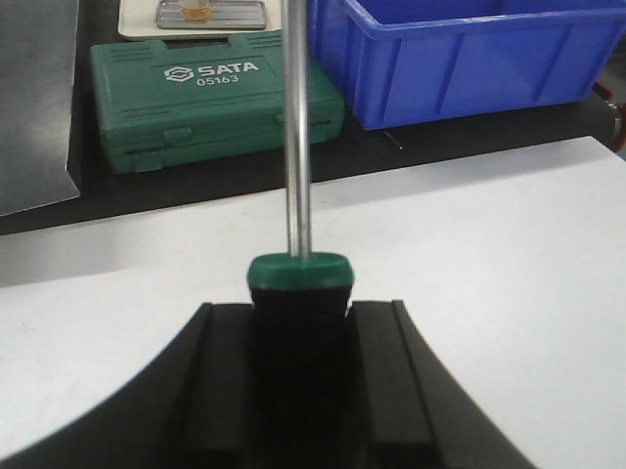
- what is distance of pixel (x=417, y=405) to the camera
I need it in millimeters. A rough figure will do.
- 80 millimeters.
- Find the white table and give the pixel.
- (x=489, y=294)
